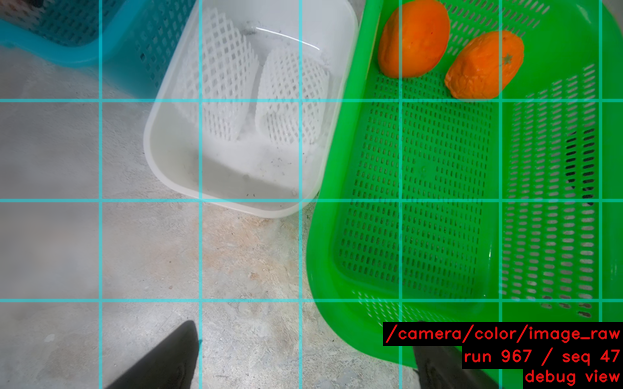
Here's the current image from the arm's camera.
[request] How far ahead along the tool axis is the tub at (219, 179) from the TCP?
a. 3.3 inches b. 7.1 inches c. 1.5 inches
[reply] b.
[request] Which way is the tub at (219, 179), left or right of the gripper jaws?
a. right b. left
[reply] b.
